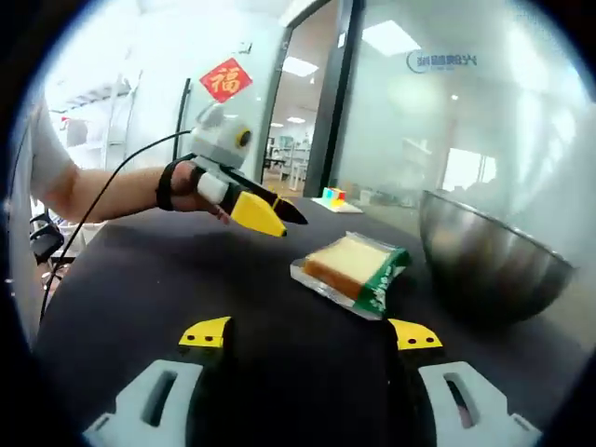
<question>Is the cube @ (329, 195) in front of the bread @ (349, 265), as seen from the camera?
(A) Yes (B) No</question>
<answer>B</answer>
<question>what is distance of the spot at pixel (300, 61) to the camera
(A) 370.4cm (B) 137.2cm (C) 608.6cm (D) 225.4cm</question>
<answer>B</answer>
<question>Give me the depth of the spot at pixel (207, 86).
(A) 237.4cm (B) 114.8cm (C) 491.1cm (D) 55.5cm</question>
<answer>B</answer>
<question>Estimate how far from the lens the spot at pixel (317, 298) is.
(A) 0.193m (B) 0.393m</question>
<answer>A</answer>
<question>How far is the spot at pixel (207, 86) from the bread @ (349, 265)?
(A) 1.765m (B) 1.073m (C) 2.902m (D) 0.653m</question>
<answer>A</answer>
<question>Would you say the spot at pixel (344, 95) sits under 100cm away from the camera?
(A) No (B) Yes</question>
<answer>B</answer>
